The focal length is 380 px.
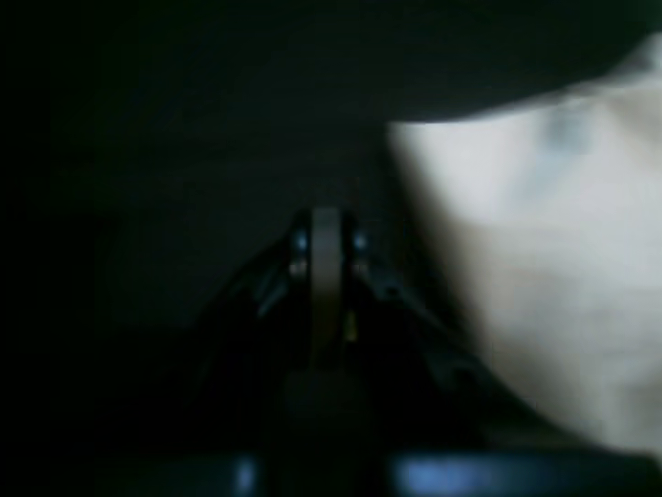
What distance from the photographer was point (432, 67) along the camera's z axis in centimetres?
17.9

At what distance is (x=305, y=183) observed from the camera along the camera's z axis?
0.175 meters

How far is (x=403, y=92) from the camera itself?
178mm

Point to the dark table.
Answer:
(151,139)

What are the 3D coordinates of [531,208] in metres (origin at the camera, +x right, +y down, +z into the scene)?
(0.097, -0.020, 0.184)

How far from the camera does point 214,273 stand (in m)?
0.173

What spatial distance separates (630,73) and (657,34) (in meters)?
0.027

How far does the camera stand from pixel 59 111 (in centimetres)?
16.5

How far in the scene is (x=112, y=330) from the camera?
0.560 ft

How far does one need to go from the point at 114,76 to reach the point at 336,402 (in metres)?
0.182

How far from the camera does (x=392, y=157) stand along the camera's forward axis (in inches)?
7.00

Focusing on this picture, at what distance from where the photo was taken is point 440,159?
0.180 meters

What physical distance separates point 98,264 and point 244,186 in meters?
0.075

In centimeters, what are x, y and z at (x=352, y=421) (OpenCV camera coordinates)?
(1.0, 8.4, 18.1)

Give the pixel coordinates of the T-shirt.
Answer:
(598, 263)

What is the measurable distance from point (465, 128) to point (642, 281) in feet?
0.384
